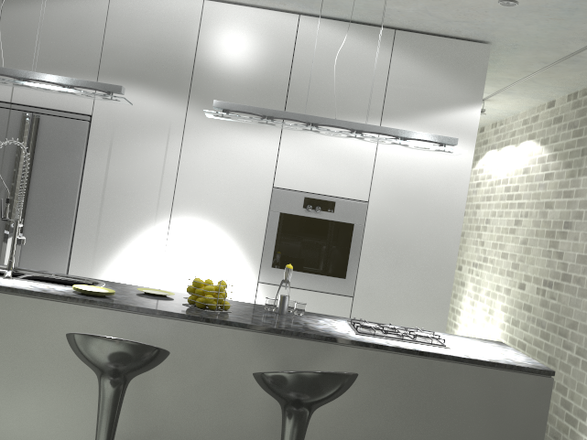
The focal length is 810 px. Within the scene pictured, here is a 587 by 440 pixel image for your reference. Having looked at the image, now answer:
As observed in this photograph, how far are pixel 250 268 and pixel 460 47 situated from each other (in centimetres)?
221

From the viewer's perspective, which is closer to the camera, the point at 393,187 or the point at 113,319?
the point at 113,319

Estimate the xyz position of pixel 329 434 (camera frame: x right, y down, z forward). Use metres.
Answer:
(0.18, 1.06, 4.00)

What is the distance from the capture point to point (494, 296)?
28.4 ft

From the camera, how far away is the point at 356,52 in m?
5.89

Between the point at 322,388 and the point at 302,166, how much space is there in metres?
2.76

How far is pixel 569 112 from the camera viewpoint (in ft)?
23.9

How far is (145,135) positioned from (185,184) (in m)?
0.46

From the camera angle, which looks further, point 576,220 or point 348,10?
point 576,220

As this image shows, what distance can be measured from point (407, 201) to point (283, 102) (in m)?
1.15

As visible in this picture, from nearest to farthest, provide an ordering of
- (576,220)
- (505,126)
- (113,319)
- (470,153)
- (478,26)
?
1. (113,319)
2. (478,26)
3. (470,153)
4. (576,220)
5. (505,126)

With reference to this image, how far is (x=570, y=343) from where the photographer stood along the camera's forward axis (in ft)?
21.1

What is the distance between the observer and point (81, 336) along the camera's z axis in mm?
3341

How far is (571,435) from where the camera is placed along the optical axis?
20.2 ft

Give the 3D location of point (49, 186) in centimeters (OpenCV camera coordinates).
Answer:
(-175, -24, 578)

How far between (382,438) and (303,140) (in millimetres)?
2521

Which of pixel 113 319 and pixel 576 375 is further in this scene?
pixel 576 375

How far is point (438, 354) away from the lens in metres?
4.02

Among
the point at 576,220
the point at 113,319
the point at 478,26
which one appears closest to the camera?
the point at 113,319

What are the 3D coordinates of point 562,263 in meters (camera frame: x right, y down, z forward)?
(2.25, 0.37, 6.88)

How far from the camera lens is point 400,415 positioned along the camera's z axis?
402 cm

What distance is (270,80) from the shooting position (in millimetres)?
5869

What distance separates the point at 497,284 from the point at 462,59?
11.0 feet
